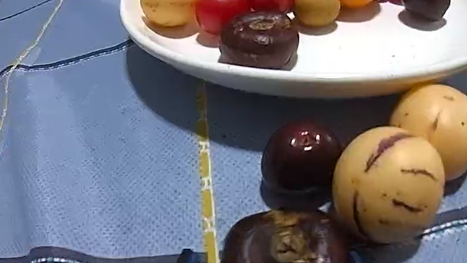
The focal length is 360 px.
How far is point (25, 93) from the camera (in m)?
0.204
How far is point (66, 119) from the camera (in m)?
0.185
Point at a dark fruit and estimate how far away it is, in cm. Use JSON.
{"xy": [282, 260], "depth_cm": 10.9}
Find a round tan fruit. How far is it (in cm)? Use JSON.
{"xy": [389, 178], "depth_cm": 10.6}
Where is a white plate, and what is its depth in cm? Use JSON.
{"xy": [373, 54], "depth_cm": 18.6}
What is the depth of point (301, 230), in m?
0.116
